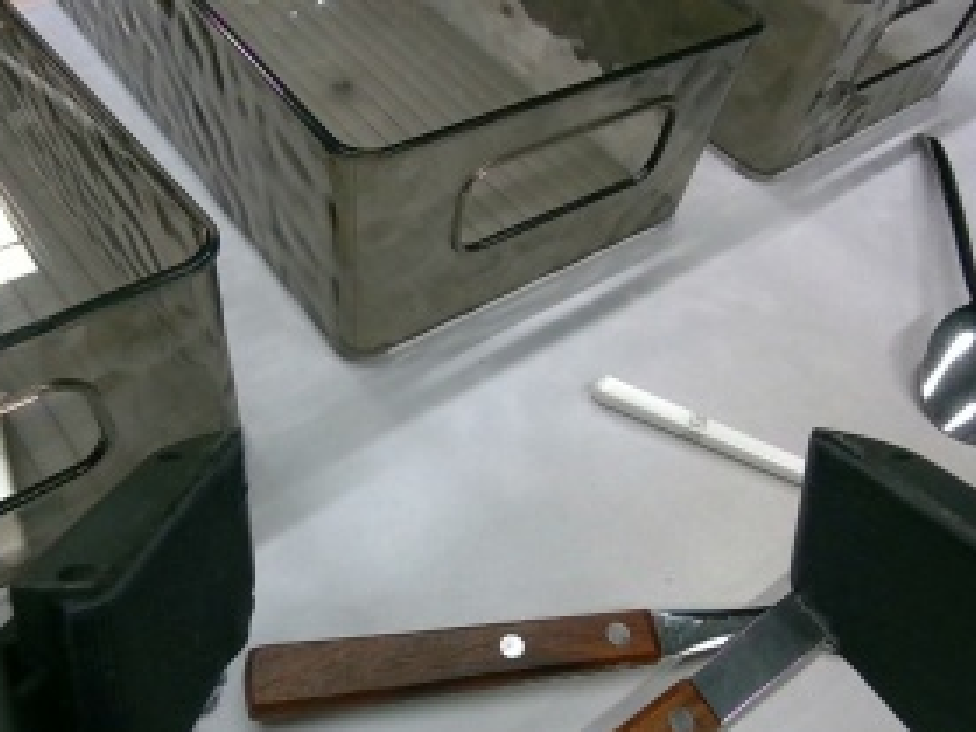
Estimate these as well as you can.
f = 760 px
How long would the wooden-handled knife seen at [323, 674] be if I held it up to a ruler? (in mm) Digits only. 122
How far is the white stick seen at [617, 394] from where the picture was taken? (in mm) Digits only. 237
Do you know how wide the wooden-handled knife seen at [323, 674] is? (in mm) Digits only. 14
